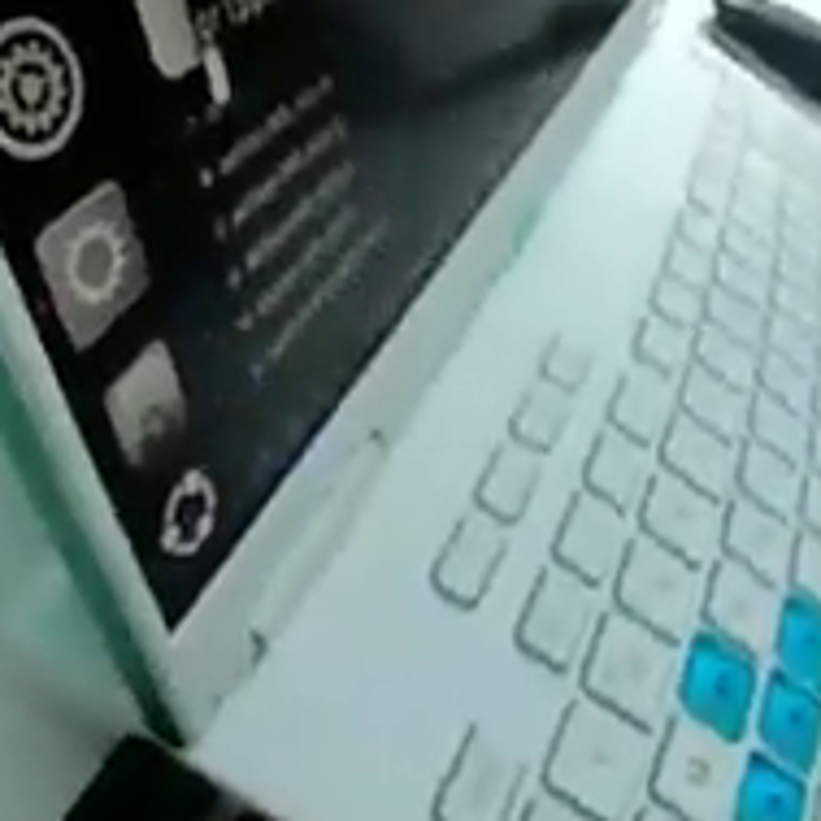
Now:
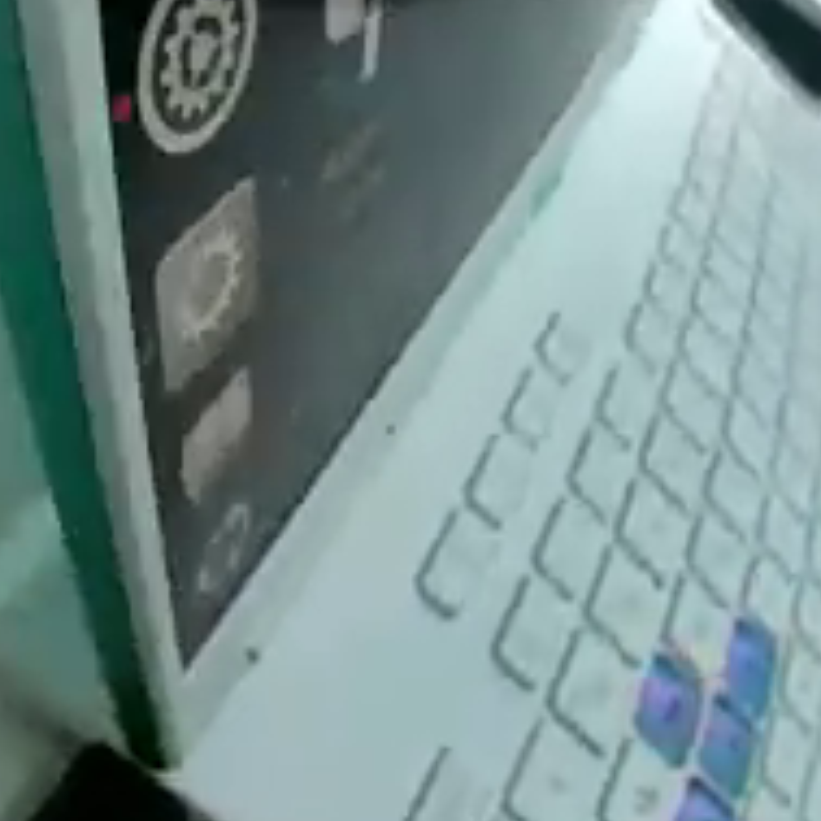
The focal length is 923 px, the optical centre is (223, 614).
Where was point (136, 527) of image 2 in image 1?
[76, 477]
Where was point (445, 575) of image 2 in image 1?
[459, 570]
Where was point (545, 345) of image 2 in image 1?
[548, 362]
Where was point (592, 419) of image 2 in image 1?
[604, 422]
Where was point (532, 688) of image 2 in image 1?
[561, 668]
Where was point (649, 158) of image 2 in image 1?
[645, 186]
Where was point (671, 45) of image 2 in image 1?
[660, 82]
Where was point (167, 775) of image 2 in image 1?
[189, 754]
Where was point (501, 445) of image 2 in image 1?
[509, 451]
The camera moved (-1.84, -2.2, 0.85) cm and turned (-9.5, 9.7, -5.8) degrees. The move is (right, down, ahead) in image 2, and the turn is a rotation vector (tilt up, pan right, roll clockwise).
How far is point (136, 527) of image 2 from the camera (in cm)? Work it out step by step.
In image 1: (76, 477)
Lens distortion: small
With the camera's turn undone = (76, 477) rotated by (9.5, -9.7, 5.8) degrees = (-76, 281)
Shift in y = 281 - 527 = -246 px
Pixels from centre = 281 - 614 = -333 px
Depth = (focal length * move down - pixels from centre * move ahead) / shift = (923 * (-2.2) - (-333) * 0.85) / (-246) = (-2030.6 - (-283.05)) / (-246) = -1747.55 / (-246) = 7.1 cm
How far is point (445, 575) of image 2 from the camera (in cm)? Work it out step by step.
In image 1: (459, 570)
Lens distortion: small
With the camera's turn undone = (459, 570) rotated by (9.5, -9.7, 5.8) degrees = (312, 434)
Shift in y = 434 - 575 = -141 px
Pixels from centre = 434 - 614 = -180 px
Depth = (focal length * move down - pixels from centre * move ahead) / shift = (923 * (-2.2) - (-180) * 0.85) / (-141) = (-2030.6 - (-153)) / (-141) = -1877.6 / (-141) = 13.3 cm
